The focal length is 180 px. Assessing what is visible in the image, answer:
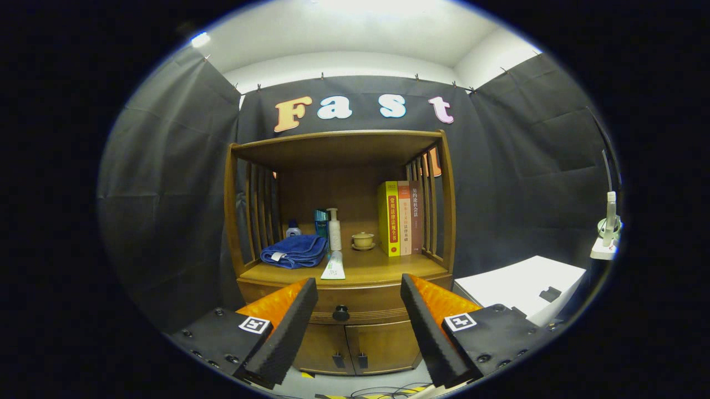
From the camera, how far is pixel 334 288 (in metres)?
0.396

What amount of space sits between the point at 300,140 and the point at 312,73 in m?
1.246

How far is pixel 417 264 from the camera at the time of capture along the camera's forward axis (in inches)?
19.74

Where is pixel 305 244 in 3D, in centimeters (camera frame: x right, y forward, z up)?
(-18.0, 57.2, -14.2)

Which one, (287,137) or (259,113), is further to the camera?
(259,113)

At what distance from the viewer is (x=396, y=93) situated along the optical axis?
39.73 inches

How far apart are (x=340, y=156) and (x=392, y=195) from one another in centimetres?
23.9

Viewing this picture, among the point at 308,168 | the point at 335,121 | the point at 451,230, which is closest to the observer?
the point at 451,230

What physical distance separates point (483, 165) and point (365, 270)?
1.100m

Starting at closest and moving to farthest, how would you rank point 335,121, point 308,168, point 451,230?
point 451,230 < point 308,168 < point 335,121

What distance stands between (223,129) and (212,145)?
0.205 meters

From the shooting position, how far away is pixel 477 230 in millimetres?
1006

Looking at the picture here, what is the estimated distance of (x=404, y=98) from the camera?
100.6 cm

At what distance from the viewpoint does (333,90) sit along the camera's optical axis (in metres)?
1.019

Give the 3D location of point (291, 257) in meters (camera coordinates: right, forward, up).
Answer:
(-0.210, 0.509, -0.179)

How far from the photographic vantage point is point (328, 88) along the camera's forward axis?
3.347 feet

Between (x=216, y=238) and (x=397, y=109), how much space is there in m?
1.502

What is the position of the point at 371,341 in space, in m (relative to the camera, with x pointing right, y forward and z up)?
(0.033, 0.394, -0.457)

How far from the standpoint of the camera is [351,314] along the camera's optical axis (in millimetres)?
395

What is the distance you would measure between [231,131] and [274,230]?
3.439 feet

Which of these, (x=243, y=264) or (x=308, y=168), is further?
(x=308, y=168)

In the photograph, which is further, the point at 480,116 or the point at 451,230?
the point at 480,116

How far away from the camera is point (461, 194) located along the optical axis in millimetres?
1005
